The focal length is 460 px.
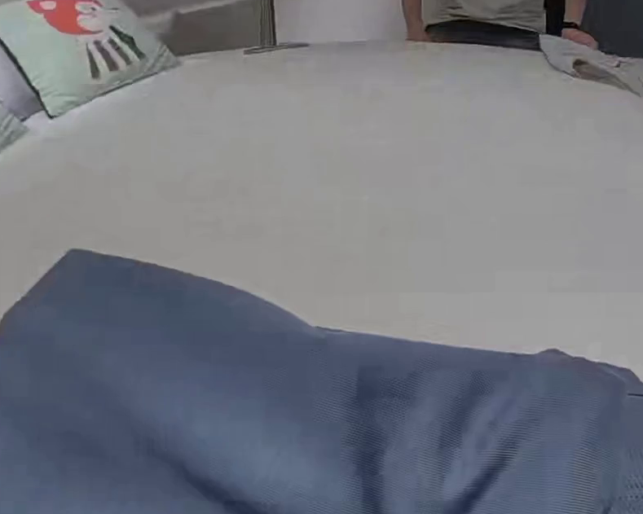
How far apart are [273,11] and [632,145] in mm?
2649

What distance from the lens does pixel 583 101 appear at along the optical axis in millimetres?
543

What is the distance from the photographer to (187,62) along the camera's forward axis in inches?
47.44

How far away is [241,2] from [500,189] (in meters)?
2.533

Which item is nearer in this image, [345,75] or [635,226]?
[635,226]

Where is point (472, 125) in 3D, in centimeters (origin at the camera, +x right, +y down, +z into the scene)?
(14.2, -13.4, 43.5)

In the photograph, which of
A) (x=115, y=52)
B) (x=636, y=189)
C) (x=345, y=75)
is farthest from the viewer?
(x=115, y=52)

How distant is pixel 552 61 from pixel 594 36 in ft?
6.168

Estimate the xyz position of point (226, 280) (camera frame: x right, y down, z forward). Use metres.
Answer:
(-0.050, 0.011, 0.240)

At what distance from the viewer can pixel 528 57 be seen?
2.849 ft

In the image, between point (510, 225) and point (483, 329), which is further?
point (510, 225)

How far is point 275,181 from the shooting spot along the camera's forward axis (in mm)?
347

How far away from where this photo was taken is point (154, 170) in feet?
1.380

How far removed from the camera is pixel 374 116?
484 mm

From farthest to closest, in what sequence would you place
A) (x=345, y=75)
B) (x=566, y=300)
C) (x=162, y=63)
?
(x=162, y=63)
(x=345, y=75)
(x=566, y=300)

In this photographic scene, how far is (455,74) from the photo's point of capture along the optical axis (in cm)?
68.6

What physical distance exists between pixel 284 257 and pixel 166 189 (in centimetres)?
16.8

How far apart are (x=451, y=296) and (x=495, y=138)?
250 mm

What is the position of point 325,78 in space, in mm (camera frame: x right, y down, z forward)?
(-5, -281, 711)

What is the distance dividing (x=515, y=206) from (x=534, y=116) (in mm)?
247

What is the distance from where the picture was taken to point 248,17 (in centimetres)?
243.1

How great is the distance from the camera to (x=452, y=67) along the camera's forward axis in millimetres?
746
